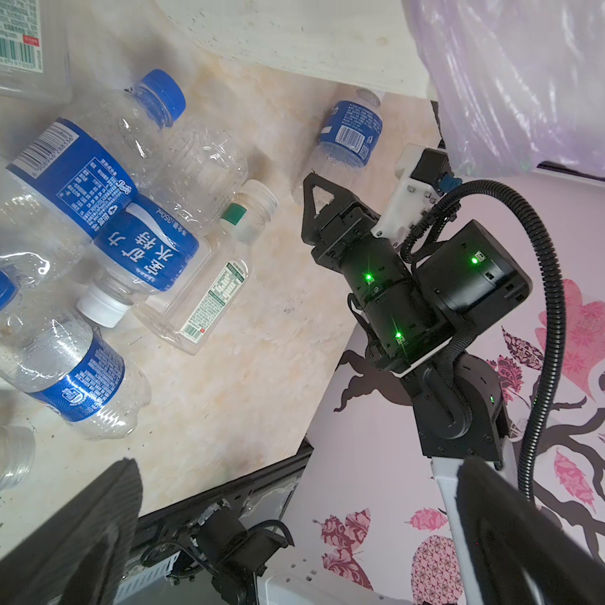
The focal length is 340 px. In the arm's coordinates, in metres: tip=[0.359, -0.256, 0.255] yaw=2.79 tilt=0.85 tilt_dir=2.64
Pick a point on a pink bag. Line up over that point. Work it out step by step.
Pink bag: pixel (591, 78)
Where the gripper would land: (52, 260)
Error right in the image ~ 0.102 m
Error up in the image ~ 0.088 m
Image right, in the arm's axes = (cos(yaw), sin(yaw)) = (cos(2.79), sin(2.79)) = (-0.939, 0.344)
Image up, in the arm's axes = (-sin(yaw), cos(yaw)) = (-0.344, -0.939)
Move = error right * image right + error up * image up = 0.102 * (-0.939, 0.344) + 0.088 * (-0.344, -0.939) = (-0.126, -0.048) m
New position = tip + move = (0.359, -0.256) + (-0.126, -0.048) = (0.233, -0.304) m
Distance to move = sqrt((-0.126)**2 + (-0.048)**2) = 0.135 m
Already lined up (within 0.02 m)? 0.135 >= 0.02, so no
